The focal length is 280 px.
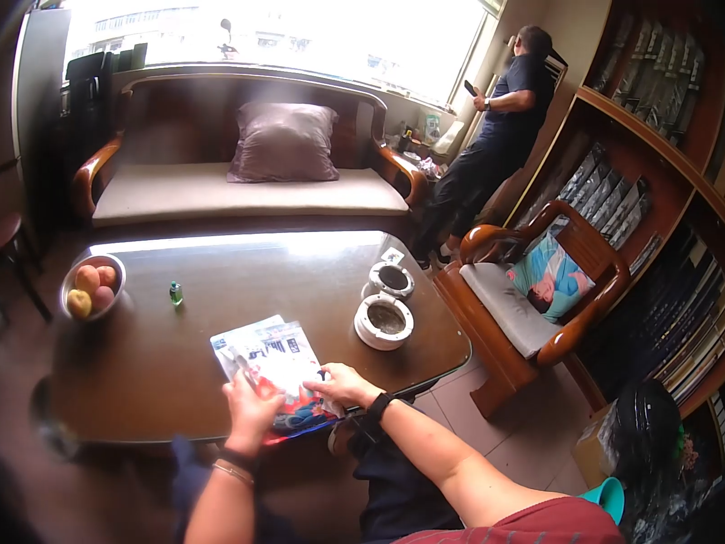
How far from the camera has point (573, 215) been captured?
4.274 feet

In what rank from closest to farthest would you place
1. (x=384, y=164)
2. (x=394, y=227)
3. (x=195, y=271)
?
(x=195, y=271) → (x=394, y=227) → (x=384, y=164)

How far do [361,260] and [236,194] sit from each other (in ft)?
2.17

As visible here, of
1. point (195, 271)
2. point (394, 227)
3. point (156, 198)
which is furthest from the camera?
point (394, 227)

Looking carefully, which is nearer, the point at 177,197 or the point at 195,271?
the point at 195,271

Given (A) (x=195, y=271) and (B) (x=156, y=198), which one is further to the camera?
(B) (x=156, y=198)

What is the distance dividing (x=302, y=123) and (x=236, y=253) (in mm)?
884

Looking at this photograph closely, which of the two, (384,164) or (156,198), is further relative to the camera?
(384,164)

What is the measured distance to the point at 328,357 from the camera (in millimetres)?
593

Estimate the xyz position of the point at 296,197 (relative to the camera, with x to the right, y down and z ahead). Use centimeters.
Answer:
(-29.4, -33.2, 118.6)

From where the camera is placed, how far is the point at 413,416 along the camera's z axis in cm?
39.8

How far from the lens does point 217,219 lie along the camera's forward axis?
1040mm

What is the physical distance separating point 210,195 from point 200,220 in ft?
0.42

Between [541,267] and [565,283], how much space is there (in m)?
0.16

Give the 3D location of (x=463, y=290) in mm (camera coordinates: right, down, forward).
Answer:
(464, 85, 1229)

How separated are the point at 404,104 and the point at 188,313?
1958mm

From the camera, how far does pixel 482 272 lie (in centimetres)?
122.9

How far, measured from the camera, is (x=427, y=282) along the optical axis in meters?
0.90

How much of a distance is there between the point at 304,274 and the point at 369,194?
0.76 metres

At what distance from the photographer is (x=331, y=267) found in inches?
32.28

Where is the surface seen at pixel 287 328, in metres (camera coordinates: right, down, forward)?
(-0.165, 0.126, 0.595)

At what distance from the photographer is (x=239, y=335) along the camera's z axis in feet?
1.75

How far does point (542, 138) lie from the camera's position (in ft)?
4.85
